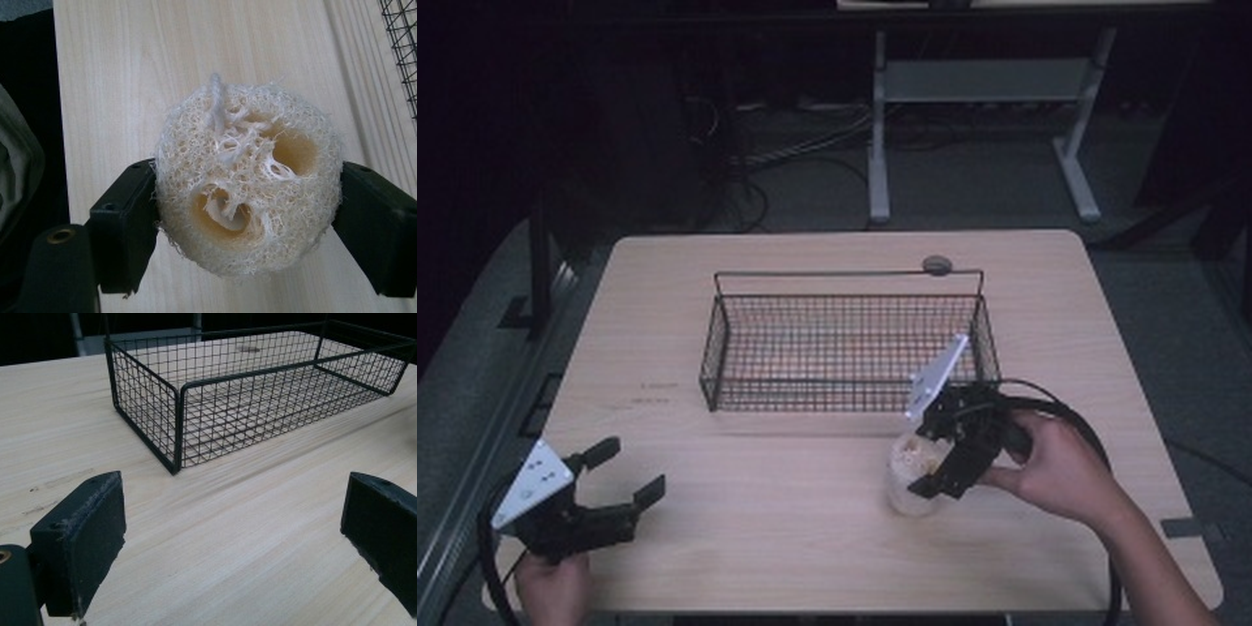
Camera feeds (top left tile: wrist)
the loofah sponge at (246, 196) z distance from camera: 0.070 meters
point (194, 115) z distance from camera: 0.070 meters
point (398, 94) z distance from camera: 0.189 meters
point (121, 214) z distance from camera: 0.066 meters
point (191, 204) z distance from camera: 0.073 meters
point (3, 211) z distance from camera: 0.295 meters
